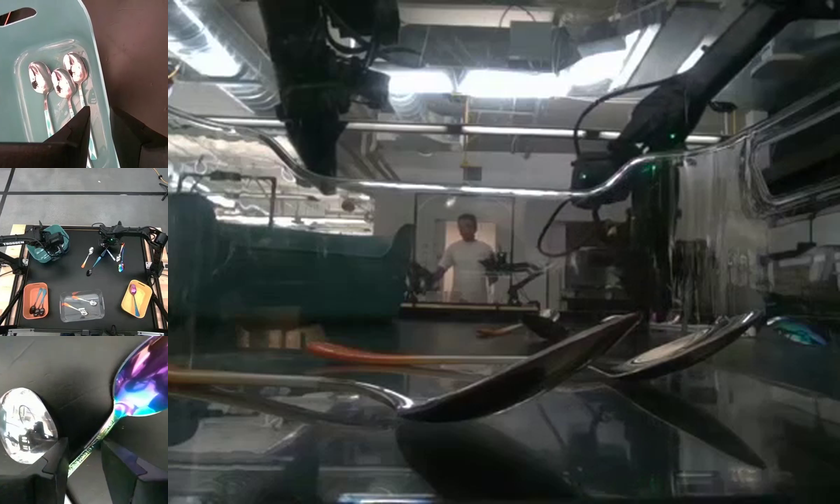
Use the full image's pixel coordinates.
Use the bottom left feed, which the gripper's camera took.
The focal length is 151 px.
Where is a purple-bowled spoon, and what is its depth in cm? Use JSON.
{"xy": [157, 378], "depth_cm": 8.3}
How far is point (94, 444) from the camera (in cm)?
10.5
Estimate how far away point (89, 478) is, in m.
0.114
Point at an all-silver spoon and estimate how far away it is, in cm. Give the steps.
Position in the image: (24, 427)
Edge pixels: (0, 437), (49, 413)
Apparent span = sqrt((49 - 0)**2 + (437 - 413)**2) = 55 px
Physical span ~ 3.7 cm
Depth = focal length * physical span / apparent span = 151 * 3.7 / 55 = 10.2 cm
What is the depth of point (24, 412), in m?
0.096
